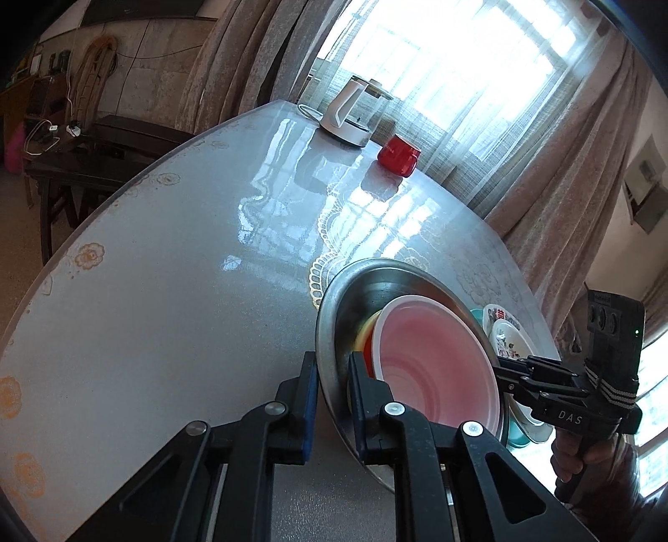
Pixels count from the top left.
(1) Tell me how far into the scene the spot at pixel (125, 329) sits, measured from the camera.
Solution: 11.3 centimeters.
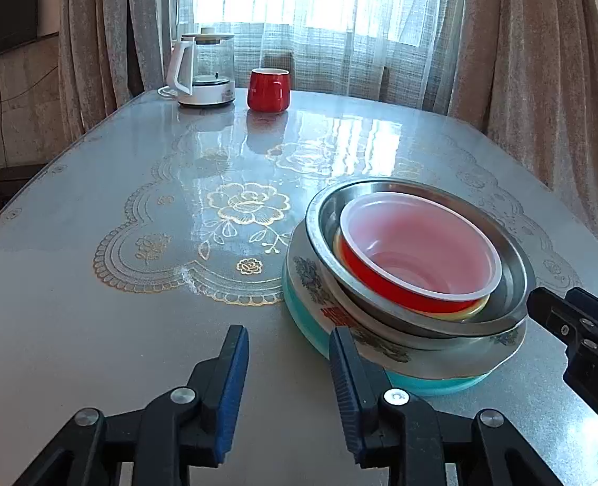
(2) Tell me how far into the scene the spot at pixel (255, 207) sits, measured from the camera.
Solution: 33.6 centimeters.
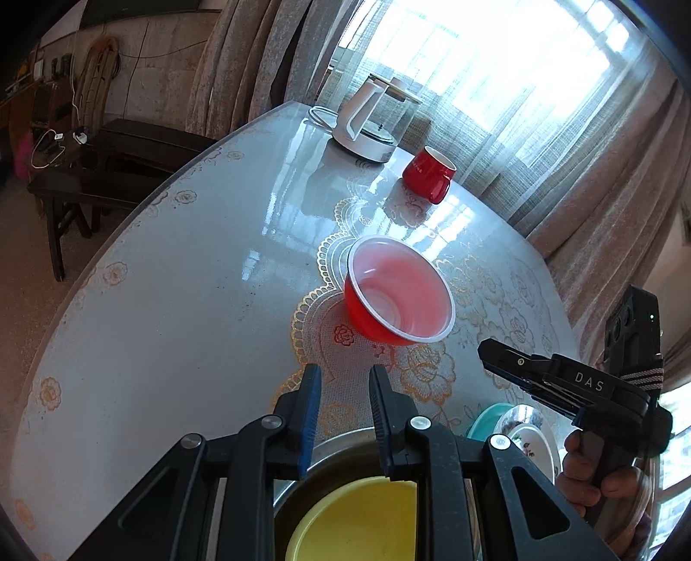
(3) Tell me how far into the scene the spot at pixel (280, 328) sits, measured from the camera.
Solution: 21.1 centimeters.
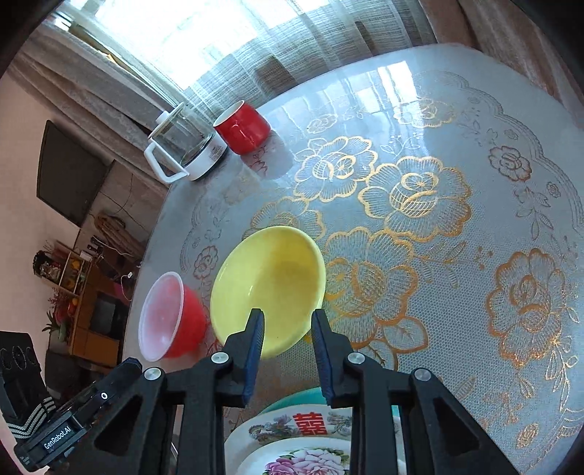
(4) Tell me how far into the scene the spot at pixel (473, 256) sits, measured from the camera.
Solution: 13.1 centimeters.
